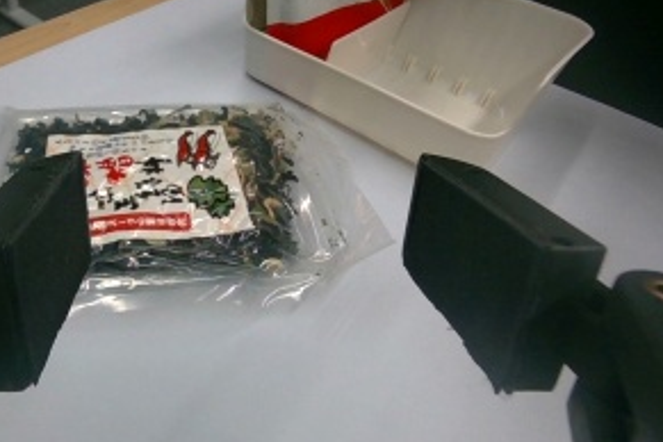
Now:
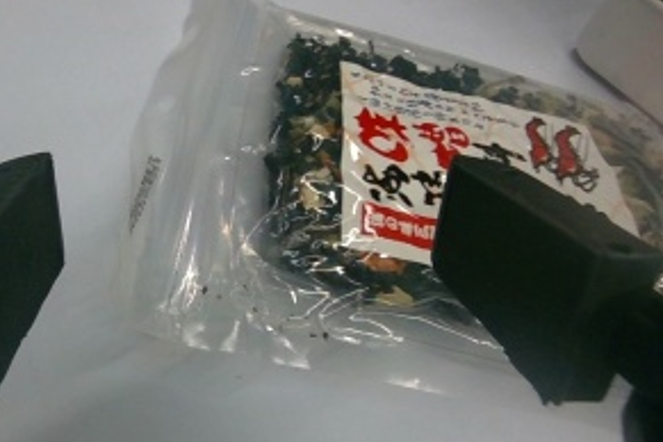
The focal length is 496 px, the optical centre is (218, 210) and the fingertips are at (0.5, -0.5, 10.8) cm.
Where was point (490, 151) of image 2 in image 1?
[148, 163]
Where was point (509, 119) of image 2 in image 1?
[166, 138]
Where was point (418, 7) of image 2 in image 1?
[131, 73]
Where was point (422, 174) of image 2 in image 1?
[96, 192]
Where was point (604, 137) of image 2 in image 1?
[234, 130]
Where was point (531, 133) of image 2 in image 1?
[182, 142]
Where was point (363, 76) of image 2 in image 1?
[64, 141]
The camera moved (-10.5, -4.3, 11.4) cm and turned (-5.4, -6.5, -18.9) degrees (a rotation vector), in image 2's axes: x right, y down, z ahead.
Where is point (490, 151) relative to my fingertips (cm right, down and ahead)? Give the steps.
Match in image 1: (148, 163)
Lens distortion: small
With the camera's turn undone = (148, 163) rotated by (5.4, 6.5, 18.9) degrees = (230, 105)
Parallax in x = 230 - 490 = -260 px
Pixels from centre = 230 - 218 = 12 px
Depth = (focal length × move right - pixels from centre × move ahead) / parallax = (496 × (-10.5) - 12 × 11.4) / (-260) = (-5208 - 136.8) / (-260) = -5344.8 / (-260) = 20.6 cm
Right of the camera = (x - centre x) × depth / focal length = (490 - 218) × 20.6 / 496 = 11.3 cm
Down from the camera = (y - centre y) × depth / focal length = (151 - 210) × 20.6 / 496 = -2.5 cm
Offset = (right, down, depth) - fingertips = (11.3, -2.5, 20.6) - (0.5, -0.5, 10.8) = (10.8, -2.0, 9.8) cm
Between the fingers? no
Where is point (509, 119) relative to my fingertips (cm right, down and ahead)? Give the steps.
Match in image 1: (166, 138)
Lens distortion: small
With the camera's turn undone = (166, 138) rotated by (5.4, 6.5, 18.9) degrees = (255, 87)
Parallax in x = 255 - 509 = -254 px
Pixels from centre = 255 - 218 = 37 px
Depth = (focal length × move right - pixels from centre × move ahead) / parallax = (496 × (-10.5) - 37 × 11.4) / (-254) = (-5208 - 421.8) / (-254) = -5629.8 / (-254) = 22.2 cm
Right of the camera = (x - centre x) × depth / focal length = (509 - 218) × 22.2 / 496 = 13.0 cm
Down from the camera = (y - centre y) × depth / focal length = (119 - 210) × 22.2 / 496 = -4.1 cm
Offset = (right, down, depth) - fingertips = (13.0, -4.1, 22.2) - (0.5, -0.5, 10.8) = (12.5, -3.6, 11.4) cm
Between the fingers? no
